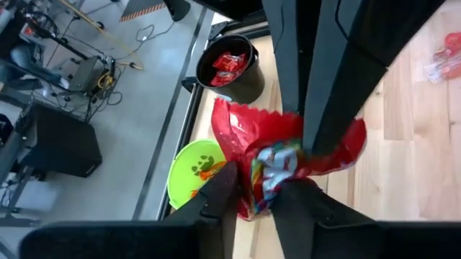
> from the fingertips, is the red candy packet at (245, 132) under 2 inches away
Yes.
